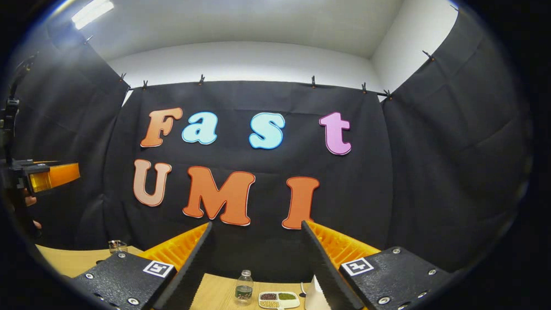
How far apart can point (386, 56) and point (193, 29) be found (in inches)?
101.32

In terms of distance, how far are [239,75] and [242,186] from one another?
5.238 feet

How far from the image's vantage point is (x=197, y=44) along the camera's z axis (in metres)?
1.888

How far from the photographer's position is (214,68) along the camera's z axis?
1.805 meters

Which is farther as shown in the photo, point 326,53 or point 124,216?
point 326,53

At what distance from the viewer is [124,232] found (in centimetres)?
67.7

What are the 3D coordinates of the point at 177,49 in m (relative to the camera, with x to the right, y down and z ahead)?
(-1.380, -1.741, 1.846)

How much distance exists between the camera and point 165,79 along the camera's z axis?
1.710 meters

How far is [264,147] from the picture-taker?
82.6cm

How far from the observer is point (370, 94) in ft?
3.000

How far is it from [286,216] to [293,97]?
67.7 cm

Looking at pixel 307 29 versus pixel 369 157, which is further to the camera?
pixel 307 29

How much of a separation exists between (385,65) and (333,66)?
0.722 m

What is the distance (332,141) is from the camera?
2.745 ft

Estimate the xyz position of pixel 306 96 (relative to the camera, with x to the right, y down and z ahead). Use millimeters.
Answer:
(171, -355, 895)

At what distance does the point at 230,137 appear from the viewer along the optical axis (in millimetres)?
834

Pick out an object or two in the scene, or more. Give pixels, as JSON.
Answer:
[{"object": "divided dish", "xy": [279, 299]}, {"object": "small clear bottle", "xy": [244, 288]}, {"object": "small glass", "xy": [117, 246]}]

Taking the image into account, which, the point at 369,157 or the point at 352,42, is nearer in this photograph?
the point at 369,157
